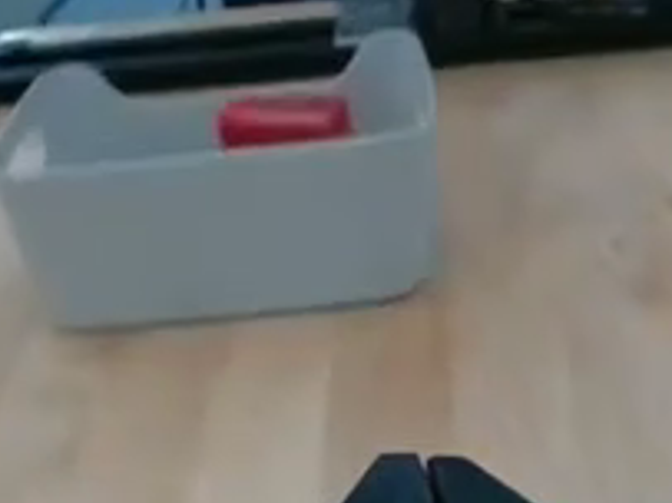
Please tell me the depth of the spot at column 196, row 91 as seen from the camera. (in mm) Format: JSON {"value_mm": 752}
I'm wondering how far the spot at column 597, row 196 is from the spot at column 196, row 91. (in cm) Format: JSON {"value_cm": 32.0}
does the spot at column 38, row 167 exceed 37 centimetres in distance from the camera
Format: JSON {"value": true}
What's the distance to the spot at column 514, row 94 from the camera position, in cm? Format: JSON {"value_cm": 67.6}
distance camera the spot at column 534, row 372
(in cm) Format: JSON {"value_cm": 42.8}
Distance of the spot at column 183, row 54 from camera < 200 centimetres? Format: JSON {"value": true}
